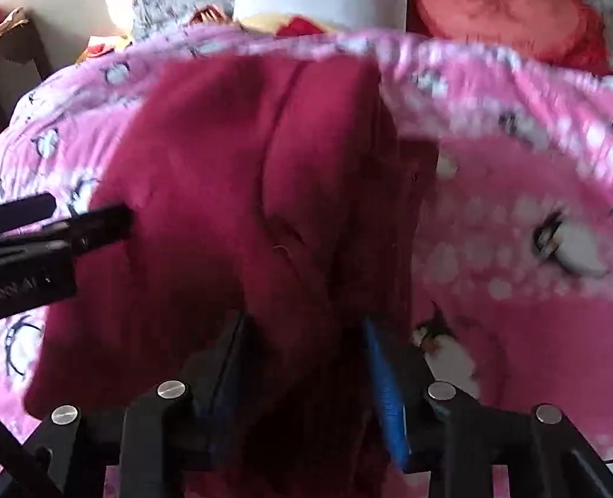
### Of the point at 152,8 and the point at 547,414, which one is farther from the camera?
The point at 152,8 lies farther out.

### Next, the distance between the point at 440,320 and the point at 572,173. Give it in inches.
Around 7.0 inches, point to point.

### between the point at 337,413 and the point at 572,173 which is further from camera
The point at 572,173.

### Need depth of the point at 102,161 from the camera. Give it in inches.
Close to 11.1 inches.

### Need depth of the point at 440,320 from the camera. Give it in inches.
6.7 inches.

